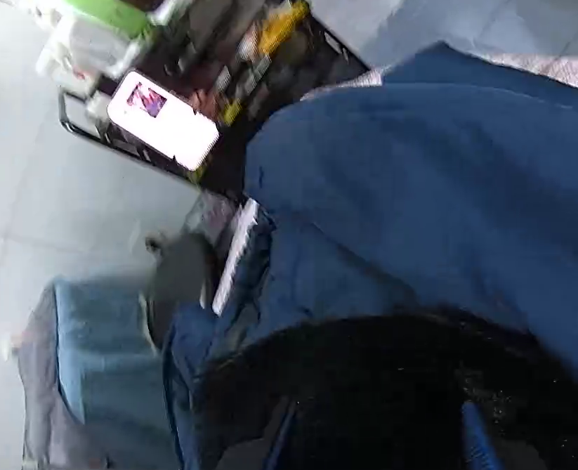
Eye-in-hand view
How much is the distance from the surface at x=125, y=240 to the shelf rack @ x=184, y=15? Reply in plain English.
They're about 90.7 centimetres apart.
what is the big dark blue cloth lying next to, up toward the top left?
a black rack with items on it
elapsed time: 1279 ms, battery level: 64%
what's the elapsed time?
the elapsed time is 1279 ms.
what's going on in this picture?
it's a blurry, tilted view of a room with dark blue fabric spread over a surface, a black rack of items behind it and some more cloth at the lower left.
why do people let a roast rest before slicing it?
resting lets the juices settle back into the meat so less runs out when you cut it.
